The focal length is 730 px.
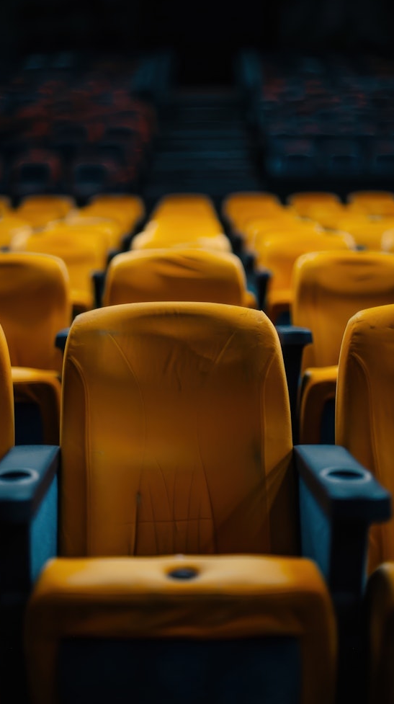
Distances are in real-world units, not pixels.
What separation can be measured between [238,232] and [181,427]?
10.1 feet

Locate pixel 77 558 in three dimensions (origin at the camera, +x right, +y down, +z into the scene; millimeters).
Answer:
(-163, 281, 1004)

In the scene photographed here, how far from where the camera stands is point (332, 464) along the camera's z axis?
99cm

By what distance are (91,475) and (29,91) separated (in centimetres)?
1041

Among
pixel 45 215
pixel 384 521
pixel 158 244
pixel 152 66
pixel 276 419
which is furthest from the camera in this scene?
pixel 152 66

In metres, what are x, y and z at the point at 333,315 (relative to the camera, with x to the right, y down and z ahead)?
(0.37, -0.10, 2.00)

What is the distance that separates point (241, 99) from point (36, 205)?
6469 millimetres

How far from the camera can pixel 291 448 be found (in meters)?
1.11

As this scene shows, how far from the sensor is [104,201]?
17.1ft

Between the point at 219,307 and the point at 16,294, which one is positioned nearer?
the point at 219,307

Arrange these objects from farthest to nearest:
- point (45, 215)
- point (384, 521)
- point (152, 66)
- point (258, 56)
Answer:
point (258, 56), point (152, 66), point (45, 215), point (384, 521)

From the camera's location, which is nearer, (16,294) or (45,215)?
(16,294)

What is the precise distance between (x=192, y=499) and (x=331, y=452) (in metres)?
0.22

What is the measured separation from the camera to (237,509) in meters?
1.10

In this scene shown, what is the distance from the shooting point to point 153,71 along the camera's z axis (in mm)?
10486

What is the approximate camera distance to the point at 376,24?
13.4 m

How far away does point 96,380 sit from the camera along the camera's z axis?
1.10 meters

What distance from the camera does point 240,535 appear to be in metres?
1.10

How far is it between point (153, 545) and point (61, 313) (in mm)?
1001

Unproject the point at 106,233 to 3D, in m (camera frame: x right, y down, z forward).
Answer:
(-0.41, -0.54, 3.29)

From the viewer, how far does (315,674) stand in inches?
32.5

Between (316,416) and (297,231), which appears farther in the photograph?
(297,231)

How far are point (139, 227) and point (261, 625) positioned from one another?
460 cm
